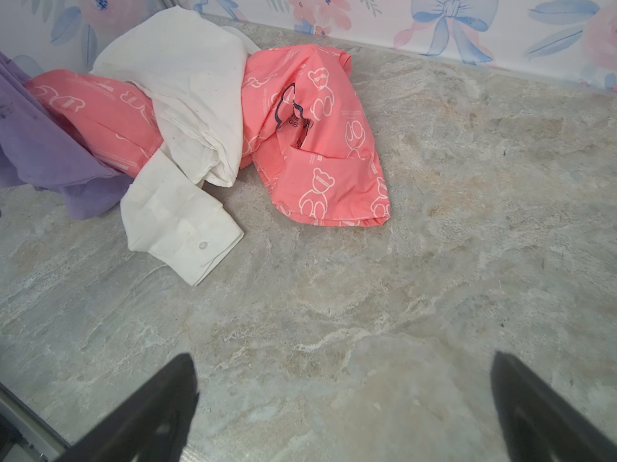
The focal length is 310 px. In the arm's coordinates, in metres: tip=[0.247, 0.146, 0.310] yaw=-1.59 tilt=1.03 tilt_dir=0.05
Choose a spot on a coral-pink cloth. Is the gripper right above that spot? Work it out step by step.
Coral-pink cloth: at (310, 150)
Where the gripper would land: (372, 392)
Error right in the picture ≈ -0.067 m
Error up in the picture ≈ 0.259 m
Picture right, in the arm's axes = (cos(yaw), sin(yaw)) = (cos(-1.59), sin(-1.59)) = (-0.019, -1.000)
Picture up, in the arm's axes = (-sin(yaw), cos(yaw)) = (1.000, -0.019)
Move = error right × picture right + error up × picture up = -0.067 × (-0.019, -1.000) + 0.259 × (1.000, -0.019) = (0.260, 0.062) m
Target = tip + move = (0.247, 0.146) + (0.260, 0.062) = (0.507, 0.208) m
Length of the move = √(0.260² + 0.062²) = 0.267 m
Lined up (within 0.02 m)? 0.267 ≥ 0.02, so no
